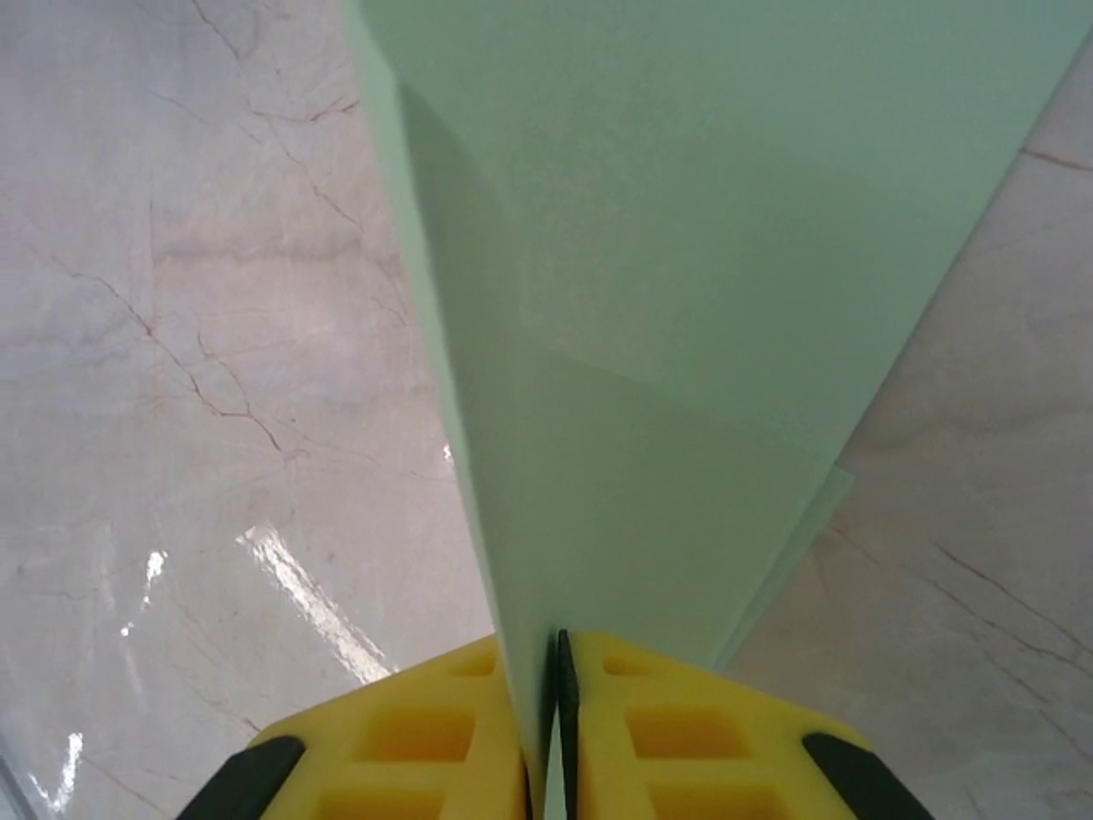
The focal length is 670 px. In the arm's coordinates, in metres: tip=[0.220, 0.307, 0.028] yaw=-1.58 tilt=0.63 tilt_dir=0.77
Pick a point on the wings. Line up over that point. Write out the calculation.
Wings: at (718, 257)
Going straight down, the gripper lands at: (549, 665)
Gap right in the image ≈ 0.021 m
Gap up in the image ≈ 0.055 m
Image right, in the arm's axes = (cos(yaw), sin(yaw)) = (cos(-1.58), sin(-1.58)) = (-0.009, -1.000)
Image up, in the arm's axes = (-sin(yaw), cos(yaw)) = (1.000, -0.009)
Move = gap right * image right + gap up * image up = 0.021 * (-0.009, -1.000) + 0.055 * (1.000, -0.009) = (0.055, -0.021) m
New position = tip + move = (0.220, 0.307) + (0.055, -0.021) = (0.275, 0.286) m
Length of the move = sqrt(0.055^2 + (-0.021)^2) = 0.059 m
Lined up before the move (within 0.02 m)? 0.059 >= 0.02, so no
